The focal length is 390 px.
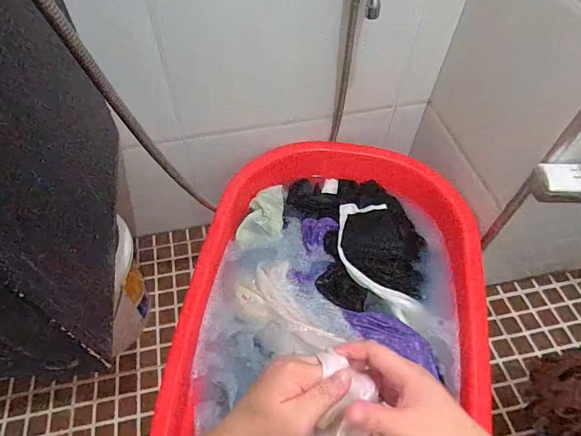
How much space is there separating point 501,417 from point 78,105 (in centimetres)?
89.8

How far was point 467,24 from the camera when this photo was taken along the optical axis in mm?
708

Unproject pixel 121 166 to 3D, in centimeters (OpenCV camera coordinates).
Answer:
(-36.0, -10.9, 80.9)

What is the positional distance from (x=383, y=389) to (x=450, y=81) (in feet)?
2.082

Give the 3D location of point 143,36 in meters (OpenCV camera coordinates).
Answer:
(-0.233, -0.287, 0.604)

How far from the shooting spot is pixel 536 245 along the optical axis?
3.431 feet

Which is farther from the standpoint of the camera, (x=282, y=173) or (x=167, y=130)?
(x=282, y=173)

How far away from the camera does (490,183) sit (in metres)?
0.706

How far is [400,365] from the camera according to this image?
0.330 metres

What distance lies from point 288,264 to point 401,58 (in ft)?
1.483

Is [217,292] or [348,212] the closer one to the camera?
[217,292]

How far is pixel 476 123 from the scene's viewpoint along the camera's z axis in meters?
0.728

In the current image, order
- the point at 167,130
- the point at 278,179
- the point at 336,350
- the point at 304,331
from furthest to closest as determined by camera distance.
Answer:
1. the point at 278,179
2. the point at 167,130
3. the point at 304,331
4. the point at 336,350

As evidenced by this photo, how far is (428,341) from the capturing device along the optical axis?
658 millimetres

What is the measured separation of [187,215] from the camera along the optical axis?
0.970 meters

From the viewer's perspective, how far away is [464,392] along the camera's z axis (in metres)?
0.606

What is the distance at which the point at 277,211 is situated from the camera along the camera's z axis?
2.603 ft

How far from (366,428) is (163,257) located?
79.0 cm

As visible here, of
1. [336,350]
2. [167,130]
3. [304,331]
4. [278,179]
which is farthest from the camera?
[278,179]

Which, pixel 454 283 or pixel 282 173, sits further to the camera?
pixel 282 173

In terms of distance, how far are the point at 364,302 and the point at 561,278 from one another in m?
0.551

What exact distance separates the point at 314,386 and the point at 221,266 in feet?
1.459

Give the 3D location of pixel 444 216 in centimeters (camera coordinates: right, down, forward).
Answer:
(29.1, -0.3, 77.0)
